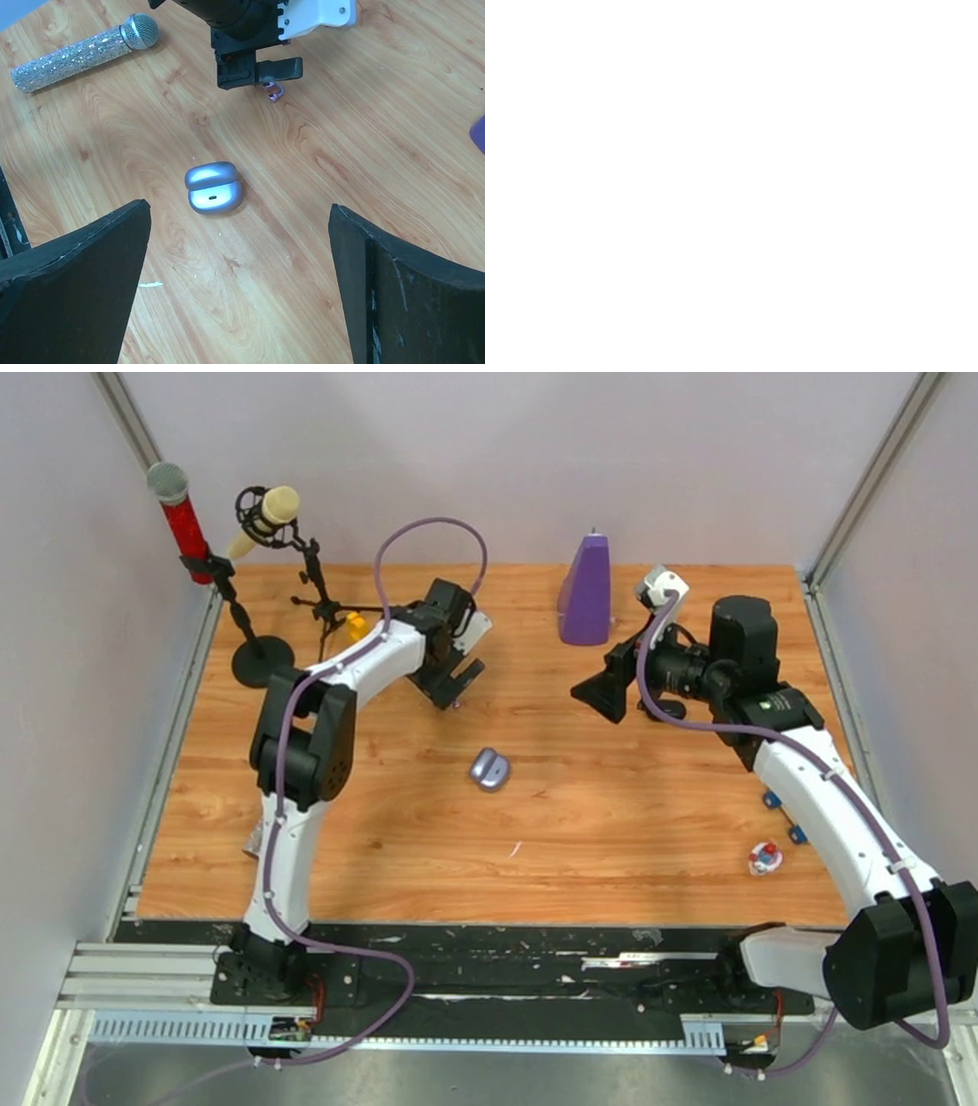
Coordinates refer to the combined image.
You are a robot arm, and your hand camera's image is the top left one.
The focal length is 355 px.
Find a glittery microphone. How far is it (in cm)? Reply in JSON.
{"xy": [79, 50], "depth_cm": 51.9}
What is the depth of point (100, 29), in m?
0.585
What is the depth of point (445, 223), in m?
0.370
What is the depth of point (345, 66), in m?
0.467
